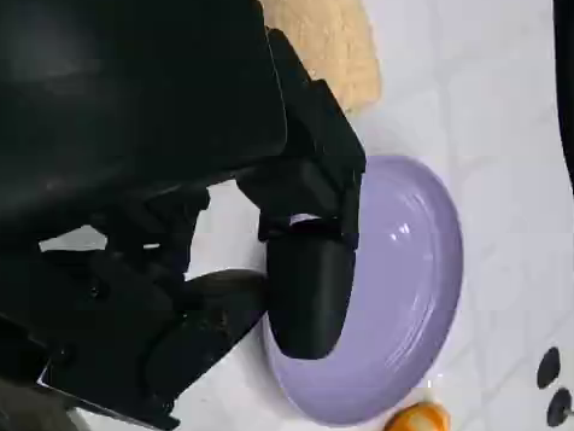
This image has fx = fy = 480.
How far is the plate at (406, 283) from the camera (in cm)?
35.0
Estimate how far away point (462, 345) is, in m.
0.466
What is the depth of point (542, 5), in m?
0.433
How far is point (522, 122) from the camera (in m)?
0.453
